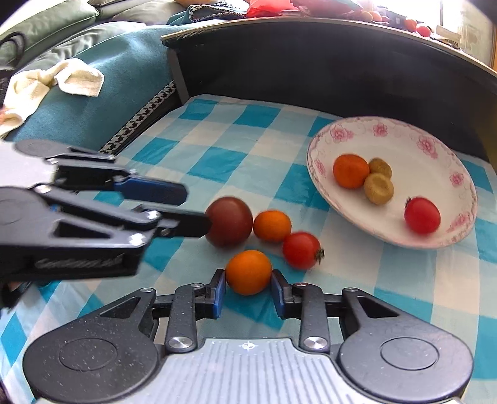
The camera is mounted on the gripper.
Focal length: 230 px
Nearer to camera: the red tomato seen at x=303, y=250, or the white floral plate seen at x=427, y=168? The red tomato is nearer the lens.
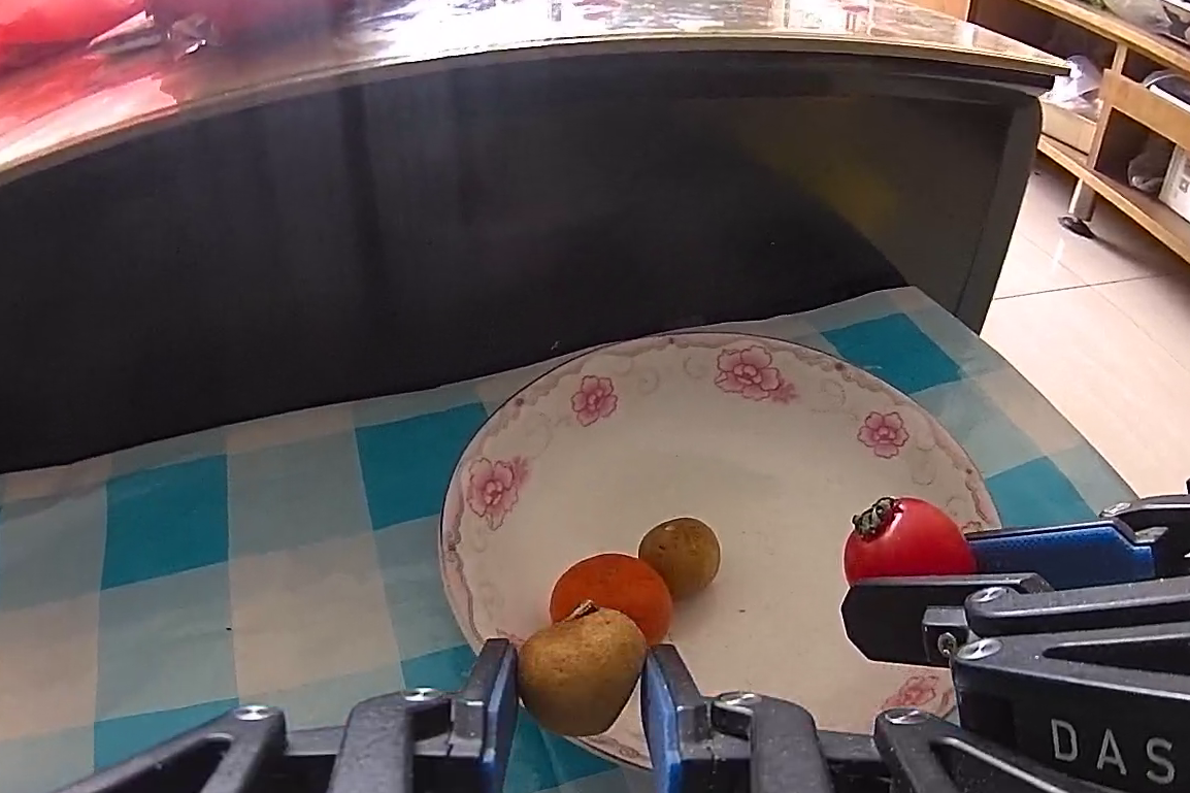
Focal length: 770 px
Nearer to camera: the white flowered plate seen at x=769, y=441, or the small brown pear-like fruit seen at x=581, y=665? The small brown pear-like fruit is nearer the lens.
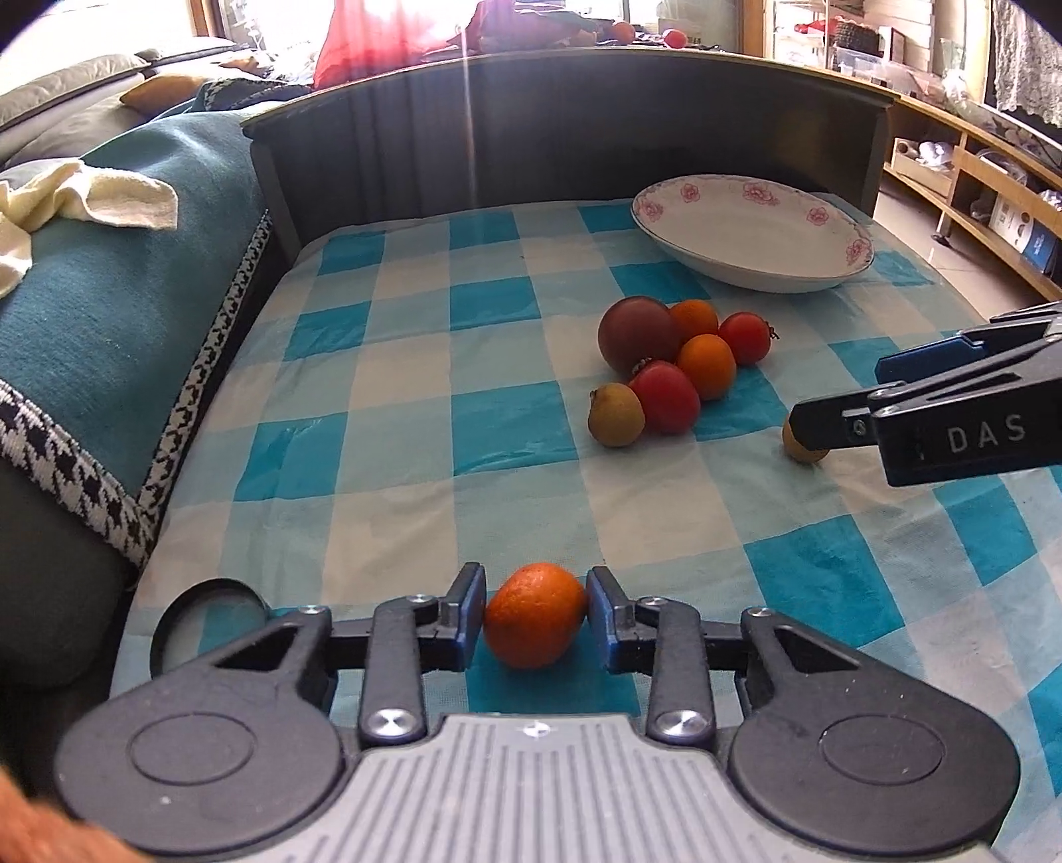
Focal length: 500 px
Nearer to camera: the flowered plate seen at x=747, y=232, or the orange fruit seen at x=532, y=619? The orange fruit is nearer the lens.
